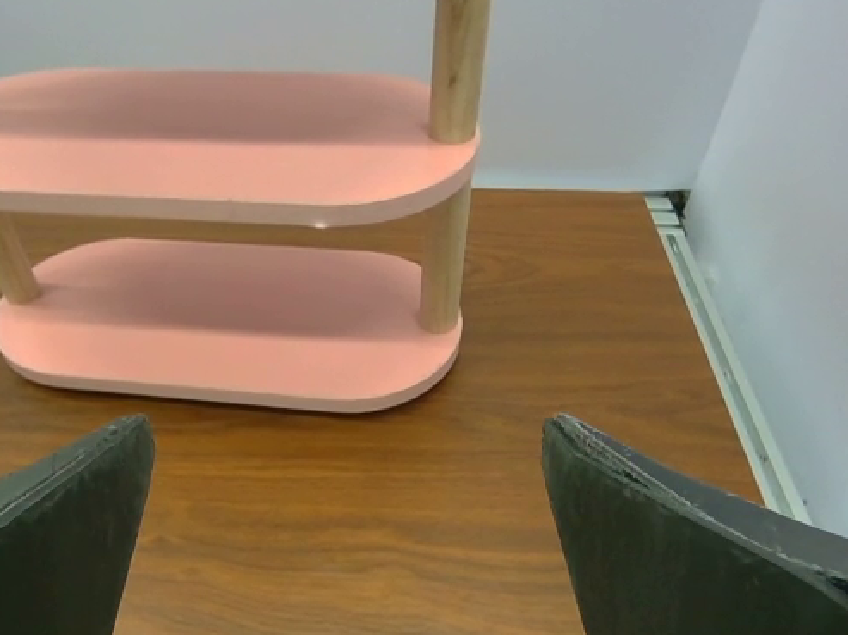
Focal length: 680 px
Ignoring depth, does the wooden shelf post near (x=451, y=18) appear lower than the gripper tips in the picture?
no
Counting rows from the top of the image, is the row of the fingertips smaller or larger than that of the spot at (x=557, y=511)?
smaller
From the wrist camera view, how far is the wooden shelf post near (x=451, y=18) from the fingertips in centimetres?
30.0
